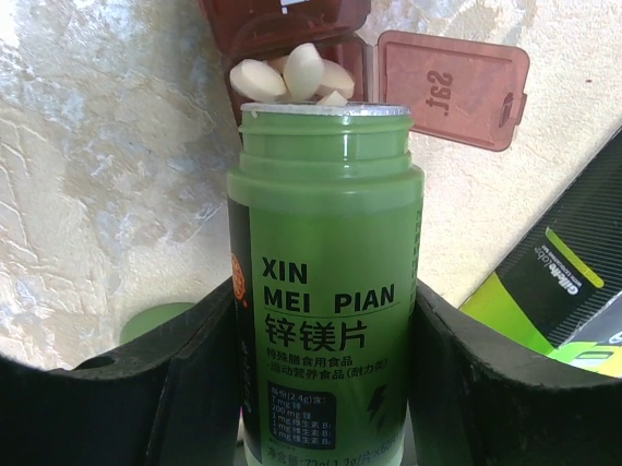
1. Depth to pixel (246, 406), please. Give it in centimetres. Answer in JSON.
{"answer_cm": 11.5}
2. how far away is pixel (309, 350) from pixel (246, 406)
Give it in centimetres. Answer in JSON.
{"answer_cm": 3.1}
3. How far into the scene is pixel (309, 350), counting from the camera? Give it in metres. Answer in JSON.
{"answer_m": 0.097}
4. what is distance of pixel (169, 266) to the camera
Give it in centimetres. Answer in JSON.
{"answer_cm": 17.6}
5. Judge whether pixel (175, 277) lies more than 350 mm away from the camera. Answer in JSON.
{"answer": false}
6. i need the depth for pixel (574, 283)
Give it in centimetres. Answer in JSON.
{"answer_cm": 19.4}
